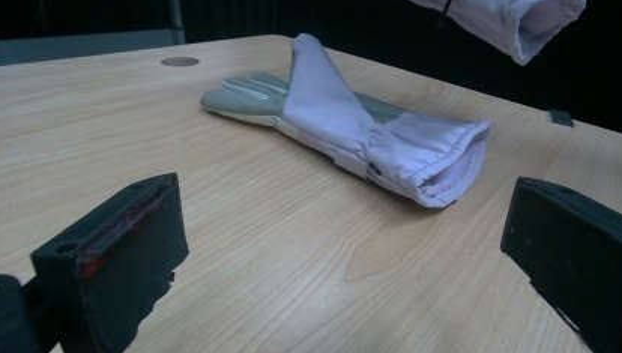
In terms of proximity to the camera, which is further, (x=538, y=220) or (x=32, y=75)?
(x=32, y=75)

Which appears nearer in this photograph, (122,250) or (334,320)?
(122,250)

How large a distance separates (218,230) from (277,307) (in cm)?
6.0

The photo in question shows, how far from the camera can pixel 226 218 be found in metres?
0.192

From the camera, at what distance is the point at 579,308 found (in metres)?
0.069

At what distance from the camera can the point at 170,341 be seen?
12.9 centimetres

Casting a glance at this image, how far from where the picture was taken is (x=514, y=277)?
0.171 m

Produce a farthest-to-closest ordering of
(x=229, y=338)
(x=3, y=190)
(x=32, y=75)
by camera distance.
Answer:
(x=32, y=75) → (x=3, y=190) → (x=229, y=338)

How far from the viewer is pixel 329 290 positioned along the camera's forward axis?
155 mm

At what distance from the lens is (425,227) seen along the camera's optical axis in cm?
19.9

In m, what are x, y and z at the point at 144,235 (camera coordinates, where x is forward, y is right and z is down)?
(0.071, -0.036, 0.013)

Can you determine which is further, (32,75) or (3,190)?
(32,75)

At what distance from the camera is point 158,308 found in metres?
0.141

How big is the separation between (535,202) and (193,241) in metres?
0.155

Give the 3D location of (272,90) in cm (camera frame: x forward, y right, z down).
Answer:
(30.9, -3.6, -8.1)

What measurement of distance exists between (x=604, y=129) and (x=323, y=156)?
32.2 cm

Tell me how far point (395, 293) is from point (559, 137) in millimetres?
288

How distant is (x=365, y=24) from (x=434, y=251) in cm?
50.8

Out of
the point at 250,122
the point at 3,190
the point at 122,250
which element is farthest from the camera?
the point at 250,122

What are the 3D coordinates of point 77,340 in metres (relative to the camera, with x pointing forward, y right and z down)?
(0.057, -0.041, 0.029)

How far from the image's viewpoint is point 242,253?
0.560ft

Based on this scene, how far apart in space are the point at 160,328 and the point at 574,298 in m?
0.139

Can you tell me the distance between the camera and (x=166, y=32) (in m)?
1.493
